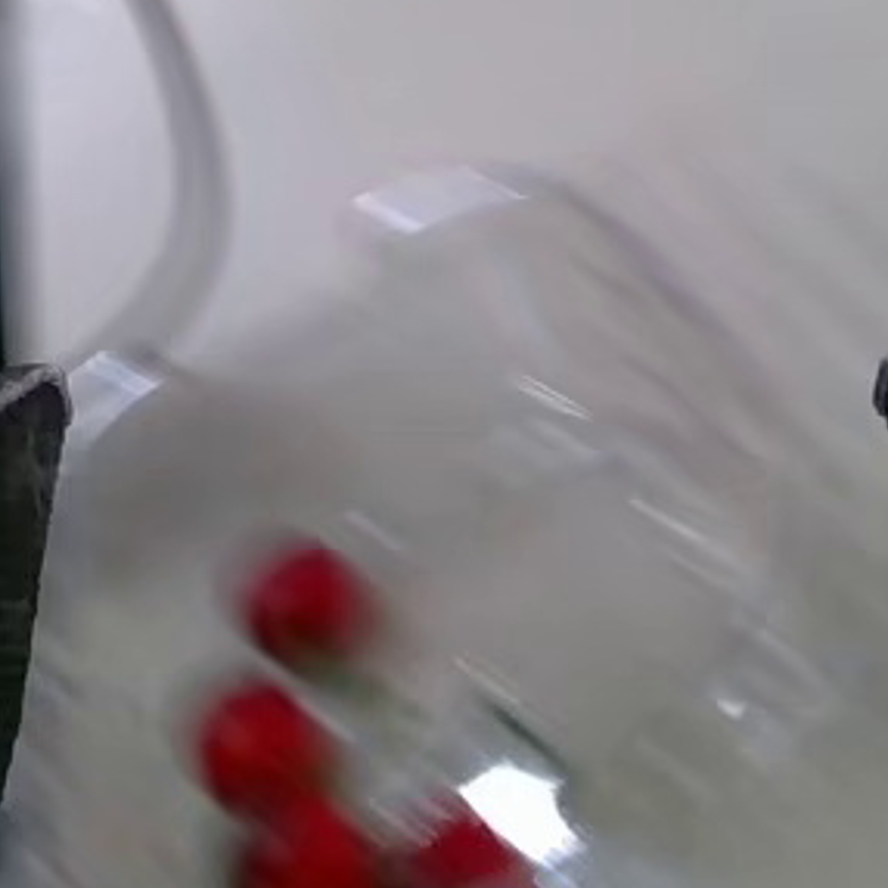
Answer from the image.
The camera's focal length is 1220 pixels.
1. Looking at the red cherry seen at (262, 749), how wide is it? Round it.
About 0.03 meters, judging by the image.
